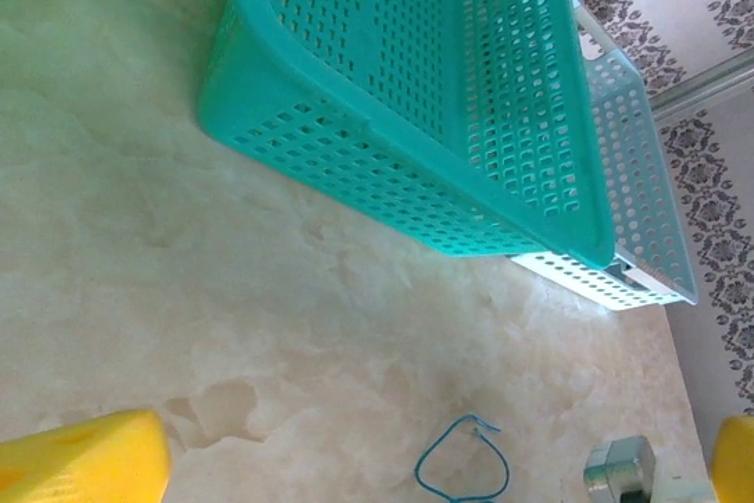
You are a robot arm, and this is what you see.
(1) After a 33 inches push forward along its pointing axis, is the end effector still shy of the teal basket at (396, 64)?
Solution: No
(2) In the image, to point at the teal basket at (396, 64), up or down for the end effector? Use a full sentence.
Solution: To aim directly at the teal basket at (396, 64), the end effector must shift, in its own camera frame, up.
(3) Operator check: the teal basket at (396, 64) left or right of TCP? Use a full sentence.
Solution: Measured against the claw, the teal basket at (396, 64) lies left.
